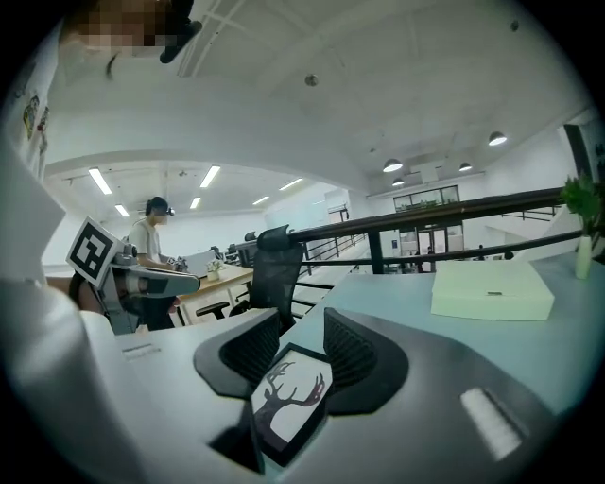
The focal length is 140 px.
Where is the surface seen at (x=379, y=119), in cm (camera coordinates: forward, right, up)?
(271.6, 197.5, 309.6)

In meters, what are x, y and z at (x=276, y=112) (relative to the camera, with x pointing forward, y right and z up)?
(1.984, -0.449, 2.267)

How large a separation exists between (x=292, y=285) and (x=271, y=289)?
17.8 cm

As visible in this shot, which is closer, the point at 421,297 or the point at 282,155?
the point at 421,297

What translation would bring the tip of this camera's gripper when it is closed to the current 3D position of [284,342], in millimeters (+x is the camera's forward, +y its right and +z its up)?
(203, -38, -200)

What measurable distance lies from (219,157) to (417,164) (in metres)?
6.763

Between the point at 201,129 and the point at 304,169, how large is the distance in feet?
6.472

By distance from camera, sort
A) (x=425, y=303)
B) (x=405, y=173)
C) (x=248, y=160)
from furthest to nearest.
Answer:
(x=405, y=173), (x=248, y=160), (x=425, y=303)

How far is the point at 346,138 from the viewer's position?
341.4 cm

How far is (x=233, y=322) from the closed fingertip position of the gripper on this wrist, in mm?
48

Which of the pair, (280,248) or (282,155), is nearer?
(280,248)

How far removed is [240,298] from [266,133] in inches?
113.13

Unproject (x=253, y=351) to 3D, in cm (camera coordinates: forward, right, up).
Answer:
(6.8, -2.8, -6.4)

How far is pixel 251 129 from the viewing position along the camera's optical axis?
1747 millimetres

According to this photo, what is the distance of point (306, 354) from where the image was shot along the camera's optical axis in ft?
0.834

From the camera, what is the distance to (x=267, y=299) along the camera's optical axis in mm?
915

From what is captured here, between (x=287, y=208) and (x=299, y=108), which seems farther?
(x=287, y=208)

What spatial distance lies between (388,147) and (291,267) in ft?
17.111

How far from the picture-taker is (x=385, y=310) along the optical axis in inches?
13.59

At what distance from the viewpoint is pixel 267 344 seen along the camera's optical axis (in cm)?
8.0

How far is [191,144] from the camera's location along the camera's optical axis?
3.913 feet

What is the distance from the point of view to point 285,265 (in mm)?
904

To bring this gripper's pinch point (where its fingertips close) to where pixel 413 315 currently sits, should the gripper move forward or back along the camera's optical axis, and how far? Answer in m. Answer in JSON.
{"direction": "forward", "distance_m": 0.179}

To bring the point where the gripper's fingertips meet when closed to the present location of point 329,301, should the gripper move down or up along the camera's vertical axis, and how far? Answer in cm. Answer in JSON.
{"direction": "down", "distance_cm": 16.1}

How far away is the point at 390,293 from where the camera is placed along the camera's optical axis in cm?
41.7

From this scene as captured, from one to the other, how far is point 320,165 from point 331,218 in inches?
93.97

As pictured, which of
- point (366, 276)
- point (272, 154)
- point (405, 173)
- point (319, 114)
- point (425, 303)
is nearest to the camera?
point (425, 303)
